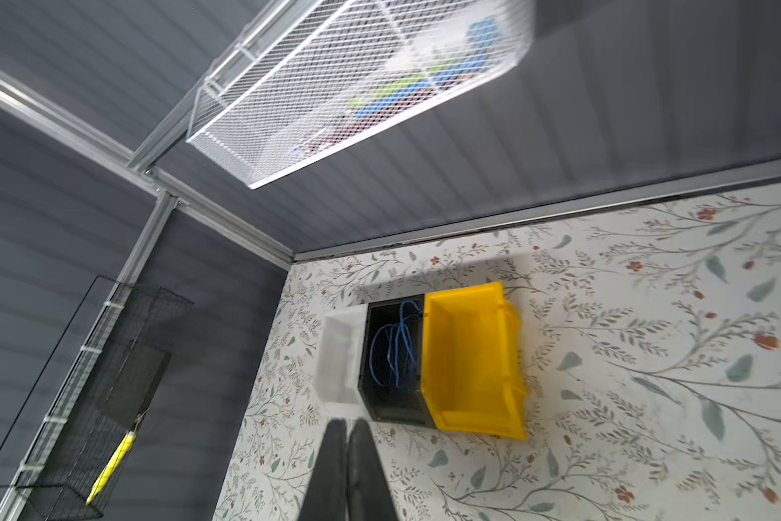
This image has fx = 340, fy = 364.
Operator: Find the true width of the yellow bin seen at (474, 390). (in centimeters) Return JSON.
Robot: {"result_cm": 12.6}
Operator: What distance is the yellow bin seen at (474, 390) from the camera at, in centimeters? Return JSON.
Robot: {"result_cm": 49.8}
